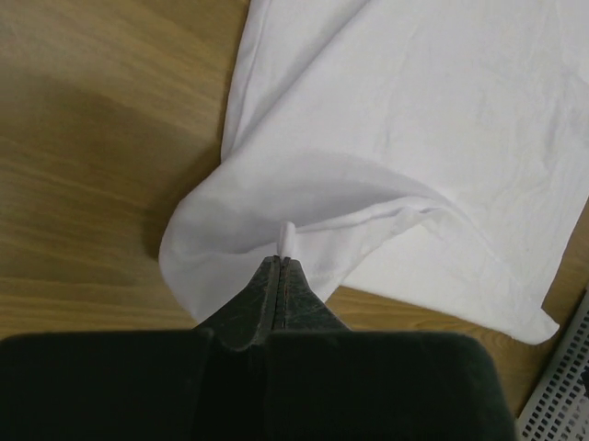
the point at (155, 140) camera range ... 16.8 cm.
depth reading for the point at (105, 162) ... 16.0 cm.
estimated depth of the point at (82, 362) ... 3.2 cm.
